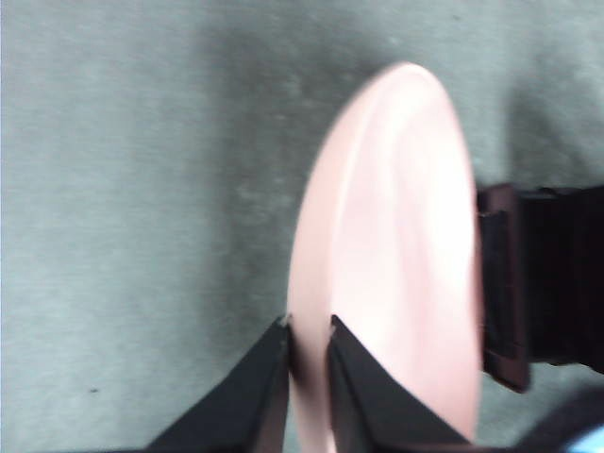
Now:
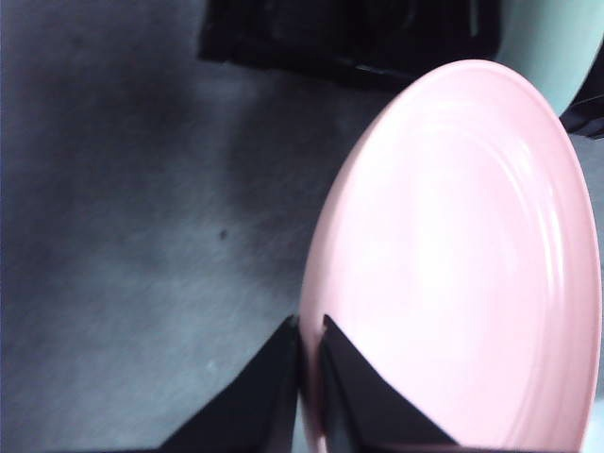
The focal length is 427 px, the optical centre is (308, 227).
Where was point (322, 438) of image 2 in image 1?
on the gripper
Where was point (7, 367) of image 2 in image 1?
out of view
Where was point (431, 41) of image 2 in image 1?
[567, 314]
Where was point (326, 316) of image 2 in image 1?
on the gripper
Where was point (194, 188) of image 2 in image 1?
out of view
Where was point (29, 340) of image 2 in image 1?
out of view
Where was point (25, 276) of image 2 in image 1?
out of view
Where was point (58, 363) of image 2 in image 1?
out of view
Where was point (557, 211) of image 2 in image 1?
out of view
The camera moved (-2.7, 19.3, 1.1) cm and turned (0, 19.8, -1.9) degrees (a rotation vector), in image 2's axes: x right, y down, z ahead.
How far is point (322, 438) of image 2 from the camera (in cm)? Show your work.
In image 1: it moves with the camera, so can't triangulate
Depth by eye ≈ 10.3 cm
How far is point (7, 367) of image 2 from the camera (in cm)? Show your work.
In image 1: out of view, so can't triangulate
Depth by eye ≈ 19.9 cm
